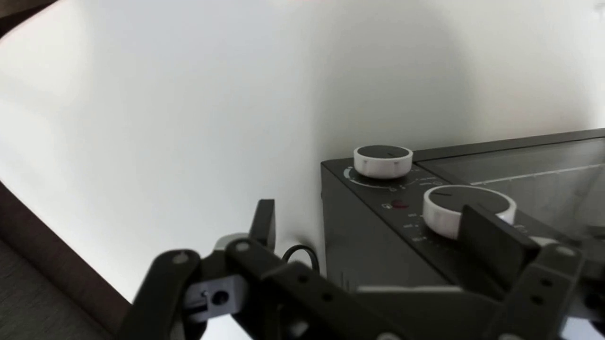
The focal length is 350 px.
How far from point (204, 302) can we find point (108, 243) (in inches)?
8.40

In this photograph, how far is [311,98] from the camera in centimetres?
30.3

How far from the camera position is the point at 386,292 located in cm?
9.7

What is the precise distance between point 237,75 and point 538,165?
26.8 centimetres

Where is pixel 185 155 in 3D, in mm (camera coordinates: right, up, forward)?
(-97, 14, 285)

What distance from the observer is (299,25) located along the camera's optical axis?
28.7 cm

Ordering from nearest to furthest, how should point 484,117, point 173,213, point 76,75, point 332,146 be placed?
point 76,75
point 173,213
point 332,146
point 484,117

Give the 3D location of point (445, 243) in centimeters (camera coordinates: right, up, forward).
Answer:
(6.7, -3.5, 16.6)

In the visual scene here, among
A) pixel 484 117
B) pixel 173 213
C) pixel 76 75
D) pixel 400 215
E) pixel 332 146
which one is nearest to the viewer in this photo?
pixel 400 215

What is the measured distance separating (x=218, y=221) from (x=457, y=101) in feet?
0.843

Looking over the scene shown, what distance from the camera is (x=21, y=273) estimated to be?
2.150 feet

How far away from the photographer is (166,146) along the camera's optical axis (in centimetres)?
27.9

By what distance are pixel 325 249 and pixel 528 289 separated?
229 millimetres

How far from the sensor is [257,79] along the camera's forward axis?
28.7cm

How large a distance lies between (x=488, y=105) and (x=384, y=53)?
12.8 centimetres

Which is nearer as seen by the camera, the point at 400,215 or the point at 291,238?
the point at 400,215

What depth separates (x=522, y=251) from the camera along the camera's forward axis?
0.383 ft

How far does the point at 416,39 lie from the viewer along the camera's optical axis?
1.043 feet

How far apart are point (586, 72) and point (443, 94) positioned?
18.1cm

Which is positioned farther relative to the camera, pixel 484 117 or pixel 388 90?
pixel 484 117

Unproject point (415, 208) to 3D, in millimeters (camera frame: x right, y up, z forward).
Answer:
(65, -21, 203)

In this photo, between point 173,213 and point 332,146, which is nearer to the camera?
point 173,213

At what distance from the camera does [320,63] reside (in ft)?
0.980
